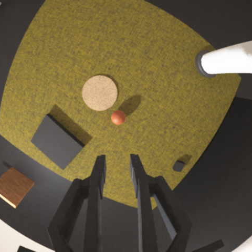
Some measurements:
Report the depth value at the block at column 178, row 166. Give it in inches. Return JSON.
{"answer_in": 16.6}
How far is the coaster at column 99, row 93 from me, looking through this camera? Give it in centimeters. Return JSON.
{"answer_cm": 36.0}
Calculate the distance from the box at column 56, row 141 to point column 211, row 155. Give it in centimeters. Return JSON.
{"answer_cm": 68.7}
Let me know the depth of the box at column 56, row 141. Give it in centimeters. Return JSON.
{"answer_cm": 37.8}
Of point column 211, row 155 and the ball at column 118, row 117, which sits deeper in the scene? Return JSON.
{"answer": "point column 211, row 155"}
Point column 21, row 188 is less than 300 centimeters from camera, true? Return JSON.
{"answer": true}
